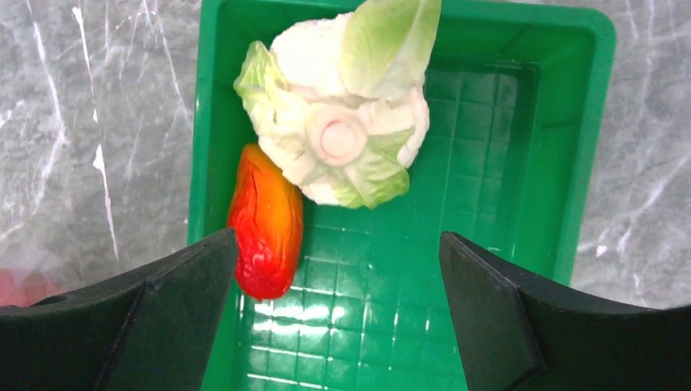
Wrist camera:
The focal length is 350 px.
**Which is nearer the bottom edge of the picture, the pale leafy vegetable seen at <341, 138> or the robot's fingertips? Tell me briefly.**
The robot's fingertips are nearer the bottom of the picture than the pale leafy vegetable seen at <341, 138>.

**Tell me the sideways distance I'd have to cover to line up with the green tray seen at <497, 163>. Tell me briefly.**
Should be 11.7 cm right.

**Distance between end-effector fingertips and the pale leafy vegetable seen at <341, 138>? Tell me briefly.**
Around 6.3 cm to the pale leafy vegetable seen at <341, 138>.

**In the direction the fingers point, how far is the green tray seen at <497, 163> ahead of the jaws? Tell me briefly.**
11.0 cm from the fingertips.

